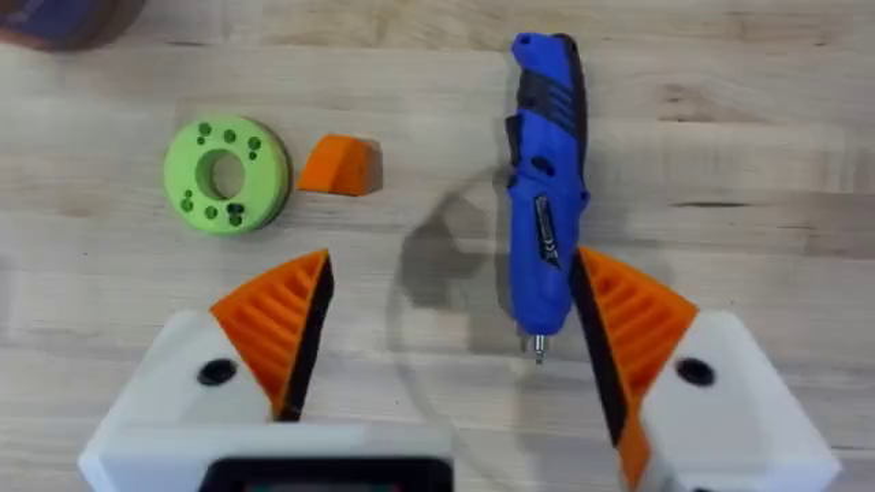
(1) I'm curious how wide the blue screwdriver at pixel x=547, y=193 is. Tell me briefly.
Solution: 0.054 m, roughly.
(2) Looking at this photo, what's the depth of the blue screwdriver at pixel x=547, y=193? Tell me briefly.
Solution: It's about 0.329 m away.
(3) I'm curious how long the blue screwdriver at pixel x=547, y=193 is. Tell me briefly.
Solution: 0.200 m.
